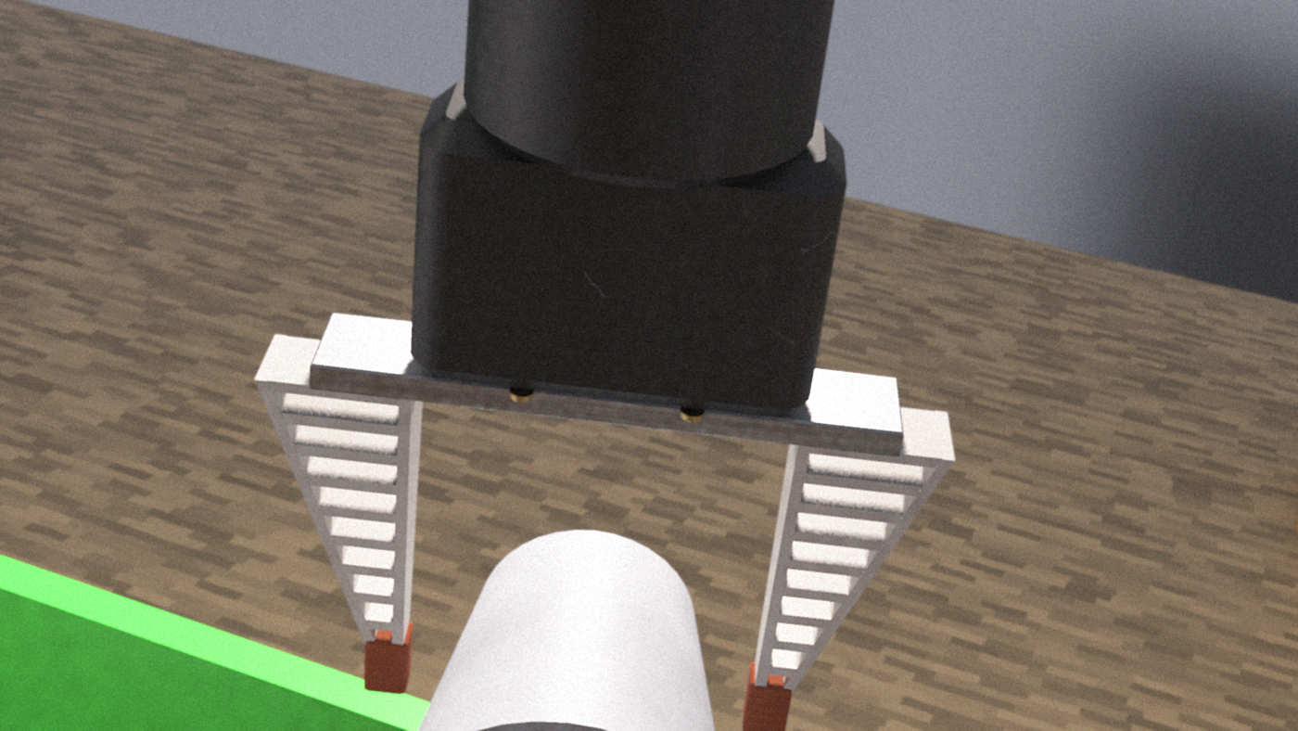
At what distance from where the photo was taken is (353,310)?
3.782m

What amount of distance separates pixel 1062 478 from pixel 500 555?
1.124 metres

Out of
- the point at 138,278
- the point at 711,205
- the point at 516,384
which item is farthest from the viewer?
the point at 138,278

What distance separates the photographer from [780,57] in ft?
1.052

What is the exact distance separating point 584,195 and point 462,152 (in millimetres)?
24

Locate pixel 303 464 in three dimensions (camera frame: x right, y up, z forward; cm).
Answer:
(-7.2, -2.0, 38.8)

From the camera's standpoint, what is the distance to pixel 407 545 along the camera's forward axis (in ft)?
1.312

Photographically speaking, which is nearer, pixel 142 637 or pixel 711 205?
pixel 711 205

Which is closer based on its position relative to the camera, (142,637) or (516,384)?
(516,384)

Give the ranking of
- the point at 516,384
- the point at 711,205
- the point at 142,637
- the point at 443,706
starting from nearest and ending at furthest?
the point at 711,205, the point at 516,384, the point at 443,706, the point at 142,637

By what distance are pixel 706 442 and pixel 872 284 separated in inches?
38.90

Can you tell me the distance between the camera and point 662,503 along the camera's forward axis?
3.197 metres

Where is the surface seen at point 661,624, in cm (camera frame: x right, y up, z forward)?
(0.3, -5.9, 42.4)

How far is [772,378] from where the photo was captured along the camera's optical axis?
0.362 meters

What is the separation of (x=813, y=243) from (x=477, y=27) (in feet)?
0.240

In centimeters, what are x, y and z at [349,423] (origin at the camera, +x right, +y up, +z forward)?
(-6.1, -1.2, 38.0)

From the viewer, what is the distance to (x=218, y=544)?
2.901 meters

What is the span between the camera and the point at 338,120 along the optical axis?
4.891 meters

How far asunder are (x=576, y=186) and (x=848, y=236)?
424.5cm

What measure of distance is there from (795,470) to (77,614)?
1.519 feet

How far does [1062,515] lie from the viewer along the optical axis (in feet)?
10.948

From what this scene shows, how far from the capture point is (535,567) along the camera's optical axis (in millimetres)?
438

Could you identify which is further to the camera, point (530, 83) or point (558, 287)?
point (558, 287)
